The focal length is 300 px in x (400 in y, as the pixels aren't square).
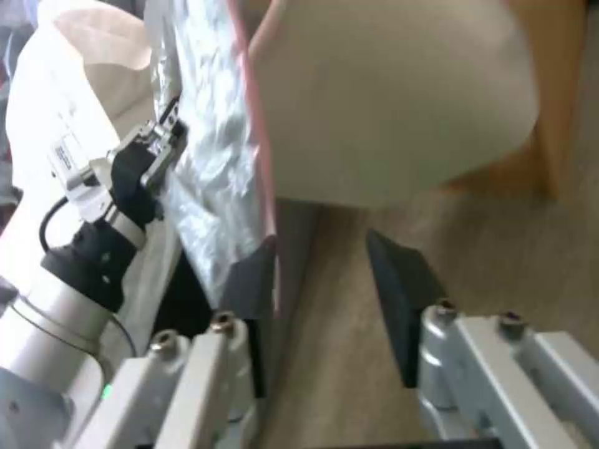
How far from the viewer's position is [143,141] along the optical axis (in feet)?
0.961

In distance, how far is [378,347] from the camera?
0.595 m

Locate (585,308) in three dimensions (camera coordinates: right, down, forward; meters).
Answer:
(0.396, 0.085, 0.416)

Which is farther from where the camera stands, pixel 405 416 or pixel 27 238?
pixel 405 416

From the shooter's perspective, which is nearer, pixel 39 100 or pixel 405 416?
pixel 39 100

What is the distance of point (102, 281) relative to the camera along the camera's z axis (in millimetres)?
279

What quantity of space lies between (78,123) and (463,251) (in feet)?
2.066

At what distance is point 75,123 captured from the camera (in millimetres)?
401

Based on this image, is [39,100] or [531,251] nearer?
[39,100]

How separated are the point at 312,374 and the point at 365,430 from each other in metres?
0.158

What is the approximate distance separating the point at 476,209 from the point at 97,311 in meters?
0.602

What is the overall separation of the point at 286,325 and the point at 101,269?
0.527 meters

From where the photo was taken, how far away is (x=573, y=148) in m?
0.506

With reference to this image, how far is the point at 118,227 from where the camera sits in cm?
28.4

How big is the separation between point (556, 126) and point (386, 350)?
15.64 inches

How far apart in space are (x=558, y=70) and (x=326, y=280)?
20.63 inches

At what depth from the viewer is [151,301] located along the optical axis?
49.5cm

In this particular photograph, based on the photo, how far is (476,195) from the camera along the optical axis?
0.579 m

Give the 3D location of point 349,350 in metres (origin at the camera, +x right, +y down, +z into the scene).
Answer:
(0.104, 0.194, 0.637)

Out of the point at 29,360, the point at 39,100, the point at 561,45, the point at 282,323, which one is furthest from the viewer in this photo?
the point at 282,323

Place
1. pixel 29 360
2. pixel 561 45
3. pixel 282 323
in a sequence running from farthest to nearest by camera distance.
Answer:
pixel 282 323
pixel 561 45
pixel 29 360

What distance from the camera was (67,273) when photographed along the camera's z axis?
26.2 cm

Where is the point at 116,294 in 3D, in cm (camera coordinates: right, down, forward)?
(-17.8, 4.9, 29.2)
